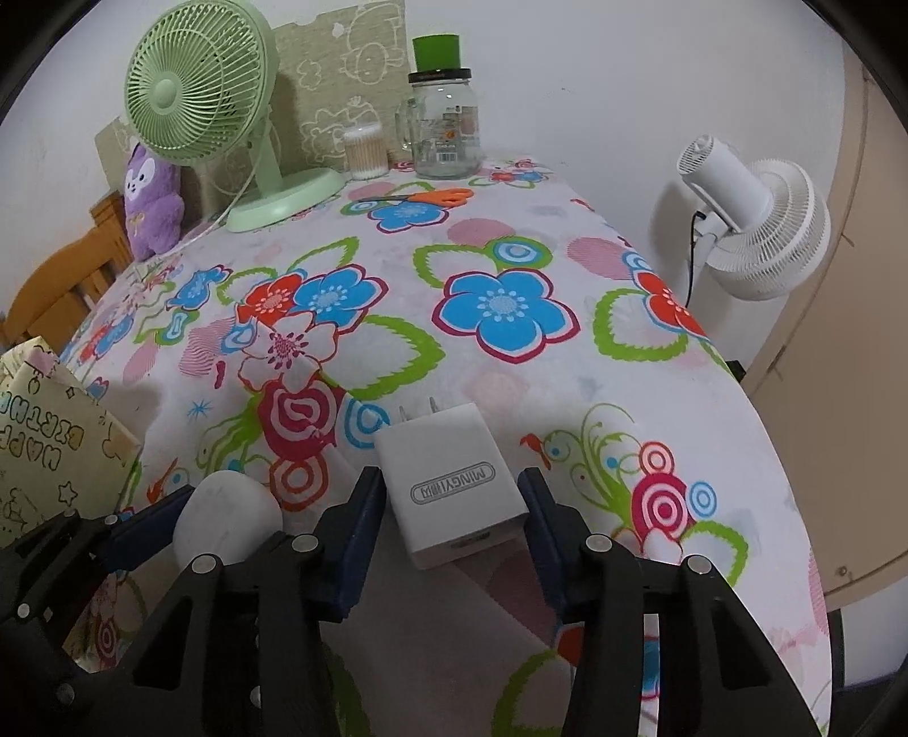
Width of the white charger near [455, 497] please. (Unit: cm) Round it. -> 4 cm.
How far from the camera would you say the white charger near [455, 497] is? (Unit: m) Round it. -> 0.10 m.
